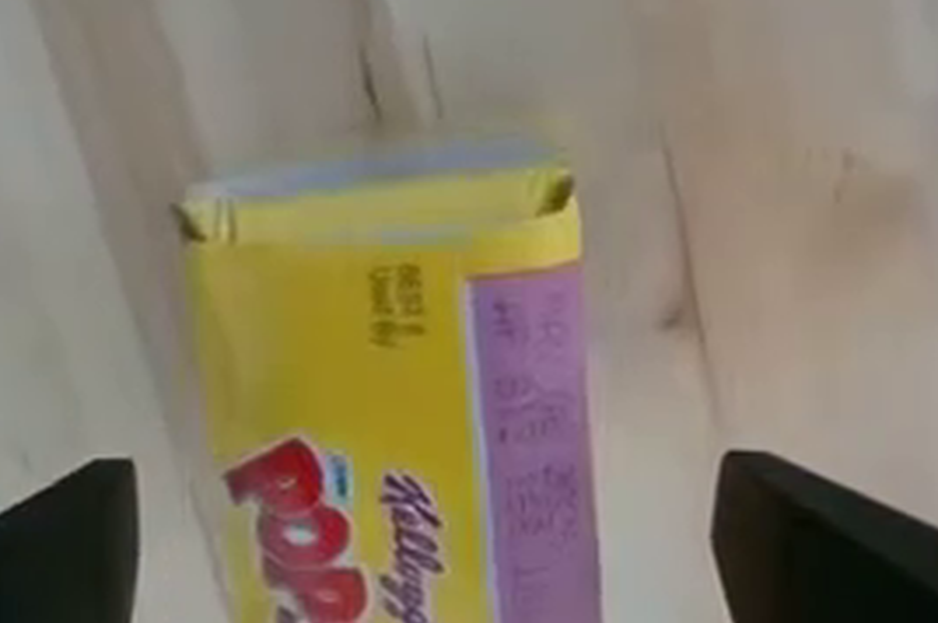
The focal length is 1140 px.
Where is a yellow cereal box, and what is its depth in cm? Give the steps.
Pixel: (407, 540)
Opposite edges: (233, 516), (589, 482)
Apparent size = √((589 − 233)² + (516 − 482)²) = 358 px
Actual size ≈ 3.5 cm
Depth = focal length × actual size ÷ apparent size = 1140 × 3.5 ÷ 358 = 11.1 cm
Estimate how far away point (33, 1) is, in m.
0.230
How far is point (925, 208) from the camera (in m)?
0.213
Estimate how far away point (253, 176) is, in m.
0.231
